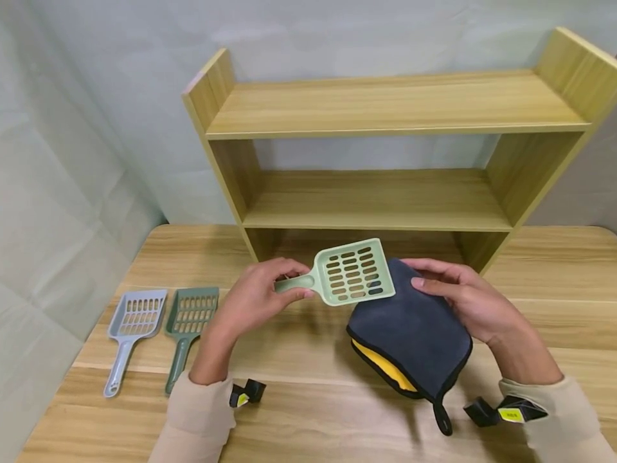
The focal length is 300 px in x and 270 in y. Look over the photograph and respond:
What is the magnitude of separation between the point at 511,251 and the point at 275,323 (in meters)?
0.488

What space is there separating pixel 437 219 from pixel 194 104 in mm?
373

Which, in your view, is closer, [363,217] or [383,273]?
[383,273]

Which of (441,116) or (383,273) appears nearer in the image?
(441,116)

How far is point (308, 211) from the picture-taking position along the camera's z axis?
487mm

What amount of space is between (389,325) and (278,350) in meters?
0.210

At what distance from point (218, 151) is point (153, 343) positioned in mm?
390

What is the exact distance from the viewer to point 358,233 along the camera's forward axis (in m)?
0.659

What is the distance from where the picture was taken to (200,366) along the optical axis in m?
0.346

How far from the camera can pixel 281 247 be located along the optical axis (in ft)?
2.131

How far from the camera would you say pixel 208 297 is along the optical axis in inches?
22.84

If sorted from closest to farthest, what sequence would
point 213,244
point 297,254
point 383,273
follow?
point 383,273 < point 297,254 < point 213,244

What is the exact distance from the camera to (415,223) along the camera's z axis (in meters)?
0.463

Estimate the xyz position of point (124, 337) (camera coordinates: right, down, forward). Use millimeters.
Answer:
(-320, 204, 521)

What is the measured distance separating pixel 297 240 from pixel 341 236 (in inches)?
3.75

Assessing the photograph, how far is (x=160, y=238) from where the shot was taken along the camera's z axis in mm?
703

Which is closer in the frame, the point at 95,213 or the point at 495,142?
the point at 495,142

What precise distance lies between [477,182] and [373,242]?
23.8 cm

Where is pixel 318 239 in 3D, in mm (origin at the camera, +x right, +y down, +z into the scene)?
(22, 20, 656)

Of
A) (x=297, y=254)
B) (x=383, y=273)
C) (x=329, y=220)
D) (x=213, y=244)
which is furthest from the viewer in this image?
(x=213, y=244)

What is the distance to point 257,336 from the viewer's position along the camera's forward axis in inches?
20.44

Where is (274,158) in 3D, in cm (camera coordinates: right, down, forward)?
(-6.1, -14.5, 54.3)

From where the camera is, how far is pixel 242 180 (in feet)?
1.603
